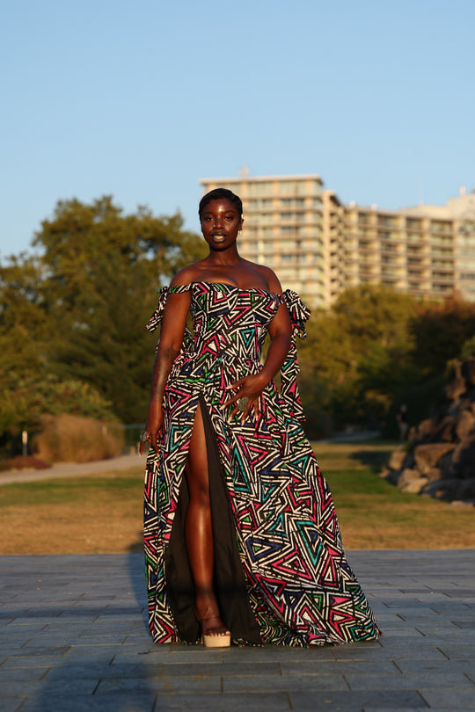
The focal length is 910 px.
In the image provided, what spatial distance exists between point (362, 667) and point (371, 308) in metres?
71.2

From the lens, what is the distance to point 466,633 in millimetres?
4059

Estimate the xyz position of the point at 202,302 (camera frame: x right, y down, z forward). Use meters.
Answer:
(-0.16, -0.24, 4.10)

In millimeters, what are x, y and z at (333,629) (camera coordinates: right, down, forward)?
(407, 1159, 3834)

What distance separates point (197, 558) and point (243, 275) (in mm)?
1296

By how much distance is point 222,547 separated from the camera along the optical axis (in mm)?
3885

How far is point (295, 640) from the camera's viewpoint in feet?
12.5

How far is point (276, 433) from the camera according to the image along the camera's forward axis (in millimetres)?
4055

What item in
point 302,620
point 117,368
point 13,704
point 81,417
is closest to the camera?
point 13,704

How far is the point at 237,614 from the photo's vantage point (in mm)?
3850

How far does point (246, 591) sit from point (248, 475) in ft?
1.62

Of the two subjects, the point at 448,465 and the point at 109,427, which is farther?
the point at 109,427

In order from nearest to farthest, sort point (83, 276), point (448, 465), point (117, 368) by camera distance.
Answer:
1. point (448, 465)
2. point (117, 368)
3. point (83, 276)

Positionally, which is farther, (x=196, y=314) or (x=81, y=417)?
(x=81, y=417)

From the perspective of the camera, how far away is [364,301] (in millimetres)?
74625

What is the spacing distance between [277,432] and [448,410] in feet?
51.5

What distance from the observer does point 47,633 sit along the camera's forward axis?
422 cm

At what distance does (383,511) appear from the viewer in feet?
43.0

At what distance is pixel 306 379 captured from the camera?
50.1 meters

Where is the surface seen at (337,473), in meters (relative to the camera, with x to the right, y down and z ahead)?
(2.31, 2.71, 20.95)

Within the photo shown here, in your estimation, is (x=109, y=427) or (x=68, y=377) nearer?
(x=109, y=427)

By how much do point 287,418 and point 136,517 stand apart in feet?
29.4

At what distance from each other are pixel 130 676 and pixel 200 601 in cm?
61
